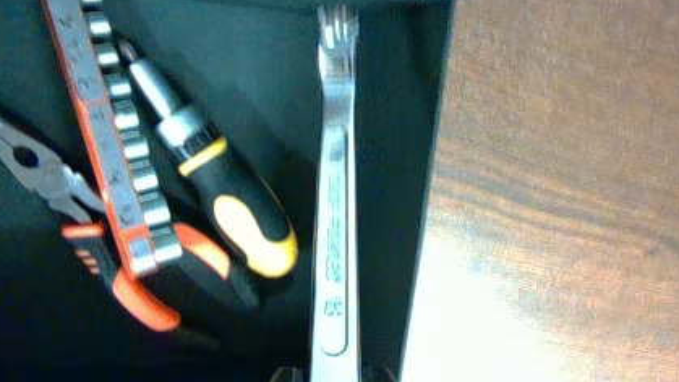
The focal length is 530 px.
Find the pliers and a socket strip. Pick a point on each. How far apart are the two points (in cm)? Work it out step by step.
Pliers: at (42, 174), depth ≈ 21.5 cm
Socket strip: at (72, 0), depth ≈ 19.9 cm
Offset in the image plane ≈ 6.8 cm
Depth offset = 21.5 − 19.9 = 1.6 cm
Straight-line distance = √(offset in the image plane² + depth offset²) = √(6.8² + 1.6²) = 7.0 cm
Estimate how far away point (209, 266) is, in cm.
23.9
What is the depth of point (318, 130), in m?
0.256
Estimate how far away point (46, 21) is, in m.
0.211
